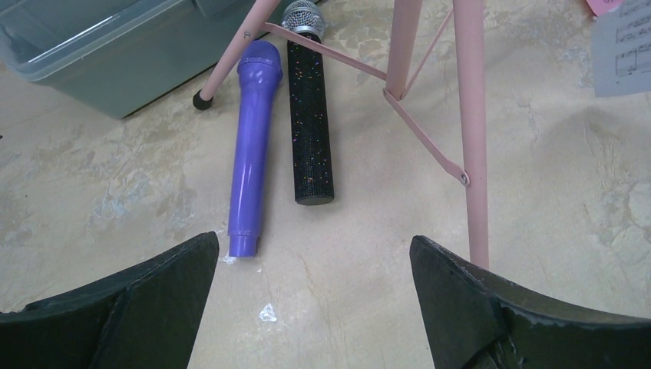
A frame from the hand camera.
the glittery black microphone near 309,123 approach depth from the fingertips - 7.5 in
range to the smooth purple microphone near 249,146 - 13.3 in
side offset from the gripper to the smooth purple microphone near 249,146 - 2.9 in left
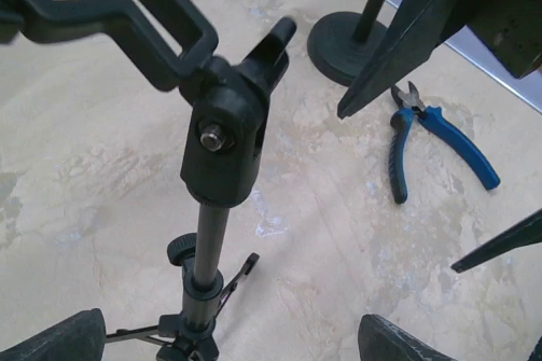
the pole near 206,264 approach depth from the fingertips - 1.6 in
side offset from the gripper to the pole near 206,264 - 0.5 in left
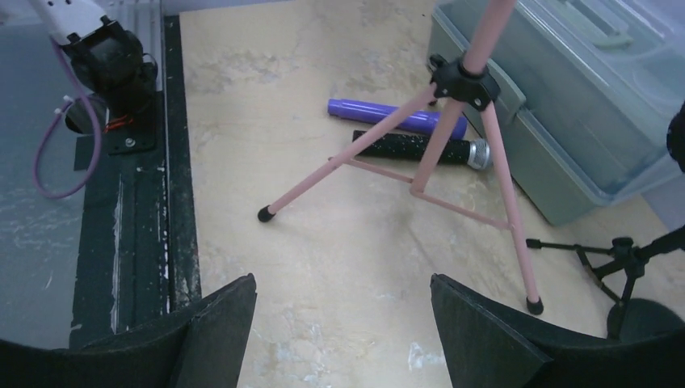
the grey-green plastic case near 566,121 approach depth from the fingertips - 12.4 in
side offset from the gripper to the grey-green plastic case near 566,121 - 11.4 in right
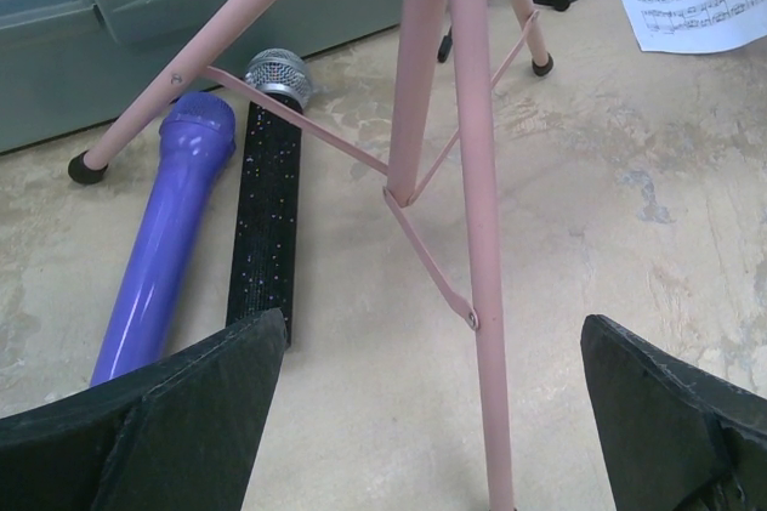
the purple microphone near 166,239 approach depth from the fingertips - 5.3 in
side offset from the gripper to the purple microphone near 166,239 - 6.9 in left
